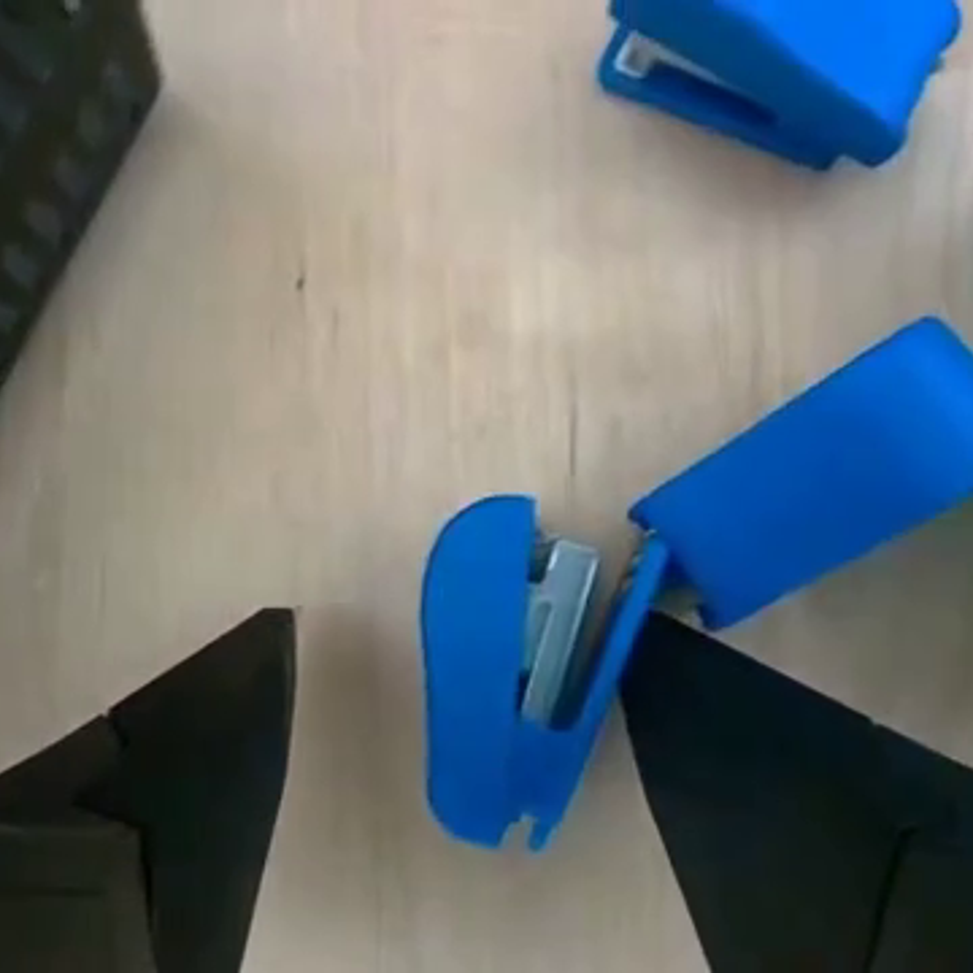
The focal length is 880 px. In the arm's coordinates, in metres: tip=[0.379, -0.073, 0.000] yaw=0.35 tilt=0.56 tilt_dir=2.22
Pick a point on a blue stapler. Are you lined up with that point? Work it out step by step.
Blue stapler: at (509, 679)
Spot straight below the gripper: (456, 648)
Error right in the picture ~ 0.007 m
Error up in the picture ~ -0.004 m
Picture right, in the arm's axes = (cos(yaw), sin(yaw)) = (cos(0.35), sin(0.35)) = (0.939, 0.343)
Picture up, in the arm's axes = (-sin(yaw), cos(yaw)) = (-0.343, 0.939)
Move = error right * picture right + error up * picture up = 0.007 * (0.939, 0.343) + (-0.004) * (-0.343, 0.939) = (0.008, -0.001) m
Target = tip + move = (0.379, -0.073) + (0.008, -0.001) = (0.387, -0.074) m
Distance to move = sqrt(0.008**2 + (-0.001)**2) = 0.008 m
Lined up (within 0.02 m)? 0.008 < 0.02, so yes
